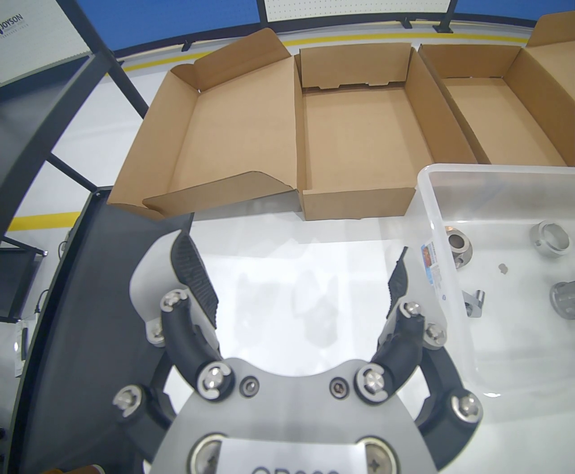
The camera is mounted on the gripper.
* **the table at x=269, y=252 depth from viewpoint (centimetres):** 29.0
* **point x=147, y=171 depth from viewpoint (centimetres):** 30.9
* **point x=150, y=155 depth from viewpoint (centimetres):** 31.8
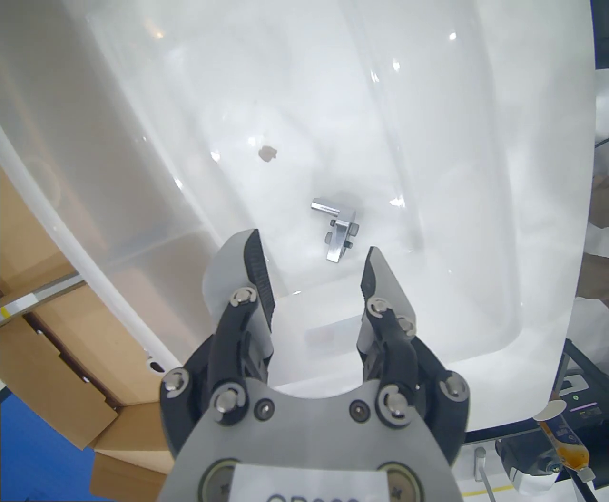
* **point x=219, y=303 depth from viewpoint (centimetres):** 9.7
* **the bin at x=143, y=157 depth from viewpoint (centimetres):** 15.8
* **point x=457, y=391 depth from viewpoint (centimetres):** 6.9
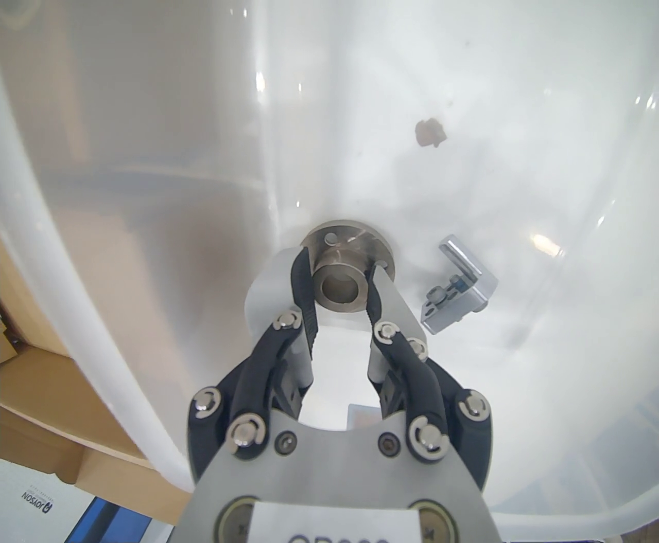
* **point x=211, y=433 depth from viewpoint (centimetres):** 6.6
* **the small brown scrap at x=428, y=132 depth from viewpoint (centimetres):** 10.5
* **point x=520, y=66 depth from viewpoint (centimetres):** 8.8
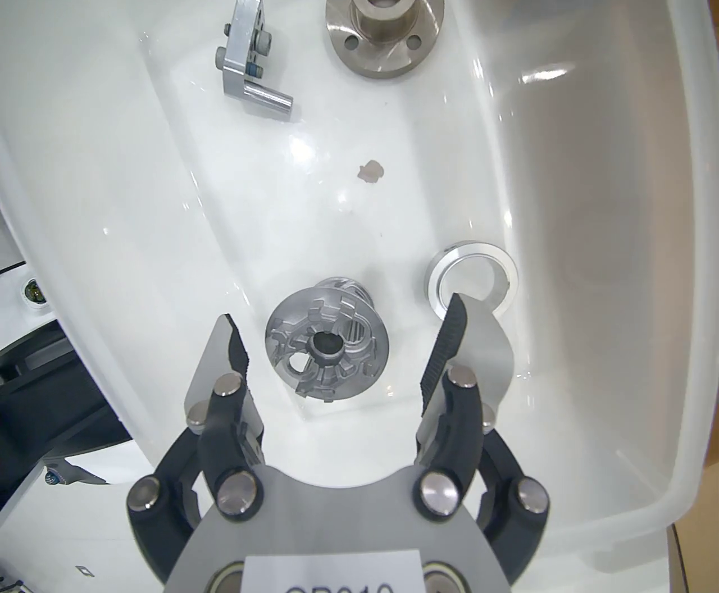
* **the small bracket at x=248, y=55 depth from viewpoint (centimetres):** 12.3
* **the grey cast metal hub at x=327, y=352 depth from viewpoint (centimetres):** 13.1
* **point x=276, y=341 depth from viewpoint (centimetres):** 13.0
